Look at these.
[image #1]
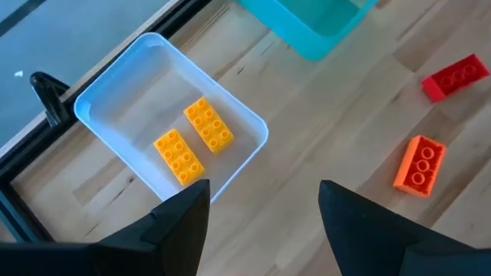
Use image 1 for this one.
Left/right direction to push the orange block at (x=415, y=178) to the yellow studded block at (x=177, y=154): left.
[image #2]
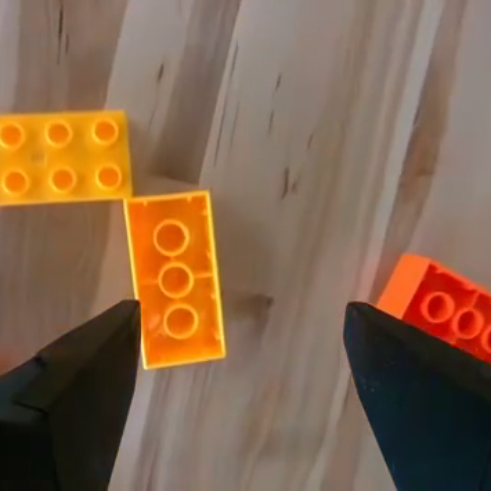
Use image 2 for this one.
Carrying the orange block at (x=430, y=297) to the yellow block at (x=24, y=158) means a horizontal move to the left in the frame.
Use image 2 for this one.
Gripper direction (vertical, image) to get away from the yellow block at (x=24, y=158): down.
